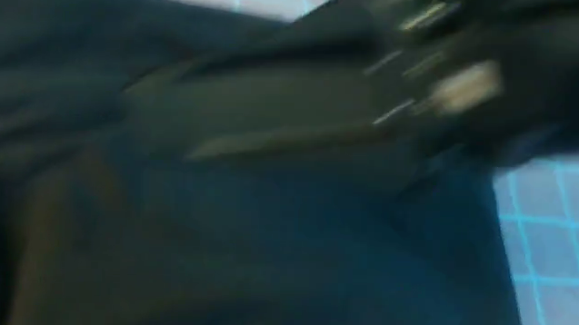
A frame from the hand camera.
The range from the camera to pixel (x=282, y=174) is 42.7 cm.
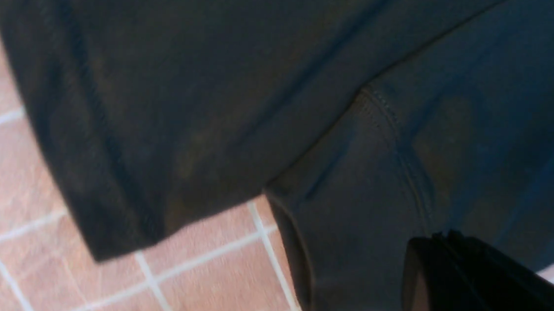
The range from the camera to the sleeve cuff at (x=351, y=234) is 18.8 cm.
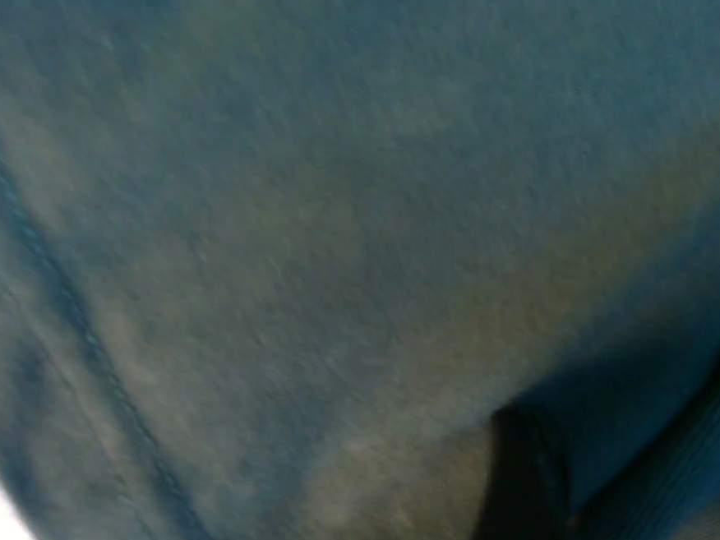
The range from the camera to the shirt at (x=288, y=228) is 10.8 cm.
